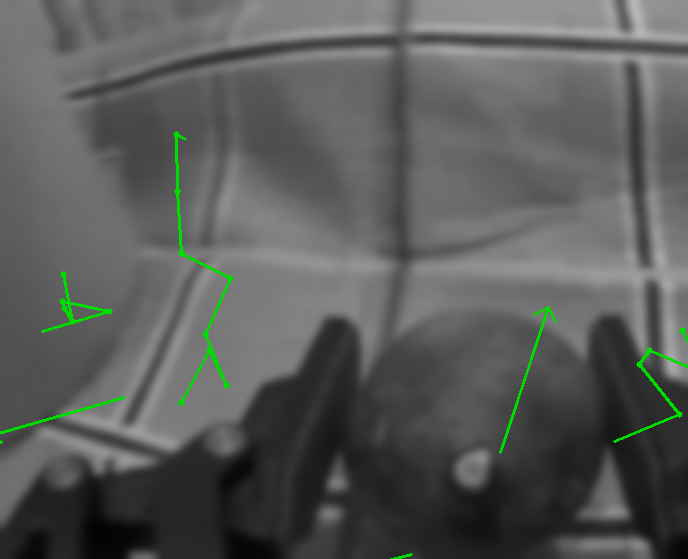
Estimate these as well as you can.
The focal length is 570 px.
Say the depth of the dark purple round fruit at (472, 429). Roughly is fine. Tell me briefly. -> The depth is 84 millimetres.
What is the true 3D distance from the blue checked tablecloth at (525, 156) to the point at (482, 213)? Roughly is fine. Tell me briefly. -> Best guess: 23 millimetres.
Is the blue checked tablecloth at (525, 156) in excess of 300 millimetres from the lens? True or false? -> false
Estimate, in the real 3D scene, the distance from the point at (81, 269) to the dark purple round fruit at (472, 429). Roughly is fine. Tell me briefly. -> That's roughly 149 millimetres.
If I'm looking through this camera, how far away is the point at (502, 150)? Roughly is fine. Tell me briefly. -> The point at (502, 150) sits about 175 millimetres away.
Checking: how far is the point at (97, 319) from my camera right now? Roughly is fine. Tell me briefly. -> 187 millimetres, roughly.
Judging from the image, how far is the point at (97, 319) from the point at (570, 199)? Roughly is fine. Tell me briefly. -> Just about 167 millimetres.
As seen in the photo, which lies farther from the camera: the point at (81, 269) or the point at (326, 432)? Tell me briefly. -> The farther one is the point at (81, 269).
